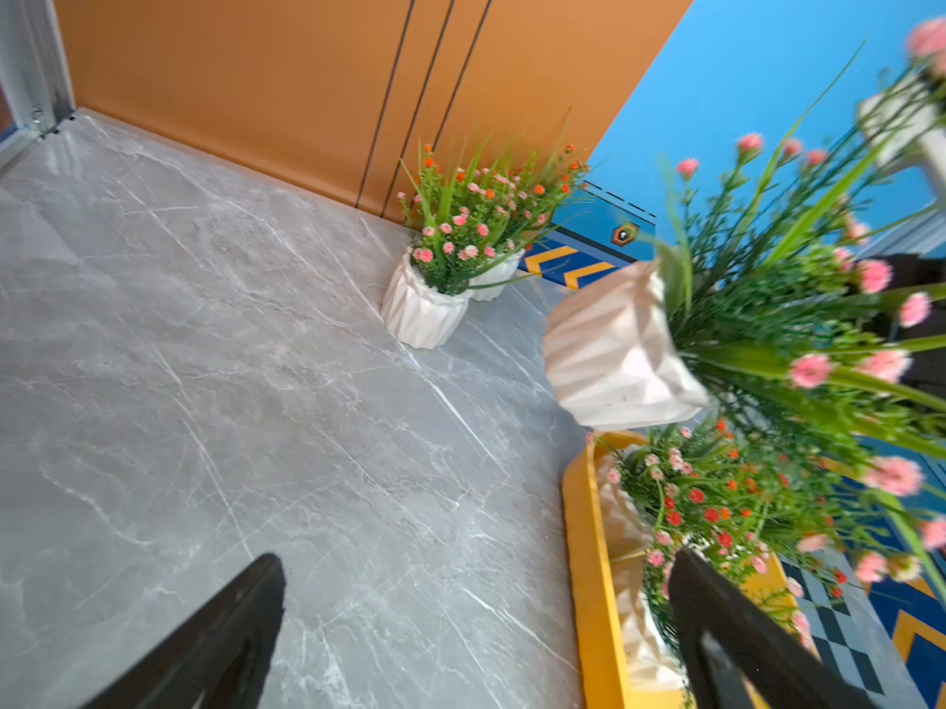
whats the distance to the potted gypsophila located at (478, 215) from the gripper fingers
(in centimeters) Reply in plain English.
32.4 cm, roughly.
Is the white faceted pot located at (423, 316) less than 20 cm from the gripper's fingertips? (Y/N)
N.
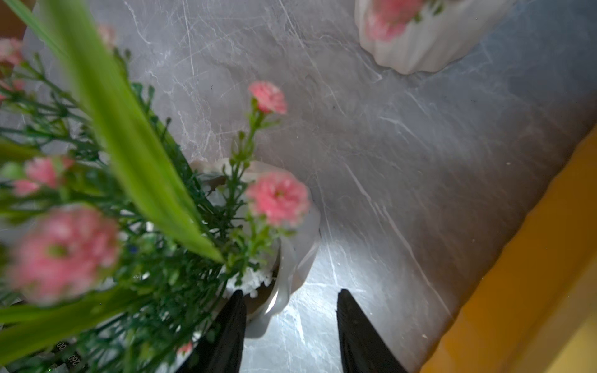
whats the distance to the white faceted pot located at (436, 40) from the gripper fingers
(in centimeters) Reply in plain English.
15.5 cm, roughly.
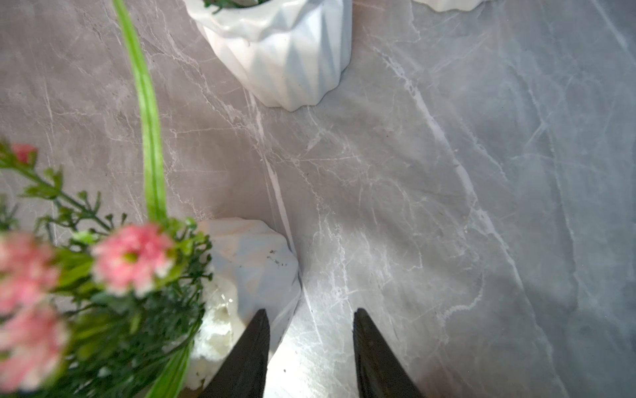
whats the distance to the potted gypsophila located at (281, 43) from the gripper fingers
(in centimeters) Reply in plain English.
12.4 cm, roughly.
